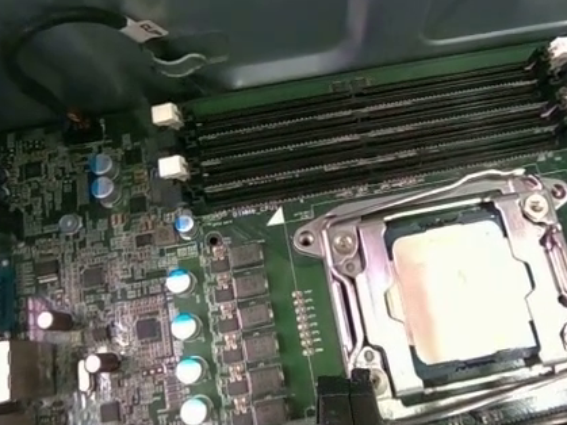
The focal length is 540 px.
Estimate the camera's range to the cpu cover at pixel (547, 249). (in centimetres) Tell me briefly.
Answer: The cpu cover at pixel (547, 249) sits 18.0 centimetres from the camera.
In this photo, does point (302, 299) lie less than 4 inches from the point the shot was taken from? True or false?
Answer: false
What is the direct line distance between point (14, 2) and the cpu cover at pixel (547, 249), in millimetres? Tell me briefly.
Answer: Point (14, 2) and the cpu cover at pixel (547, 249) are 181 millimetres apart.
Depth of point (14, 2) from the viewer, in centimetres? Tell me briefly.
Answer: The camera sees point (14, 2) at a depth of 14.7 centimetres.
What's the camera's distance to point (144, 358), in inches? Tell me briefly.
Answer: In this image, the depth of point (144, 358) is roughly 7.2 inches.
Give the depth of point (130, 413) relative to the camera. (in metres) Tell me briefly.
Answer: Relative to the camera, point (130, 413) sits at a depth of 0.179 metres.
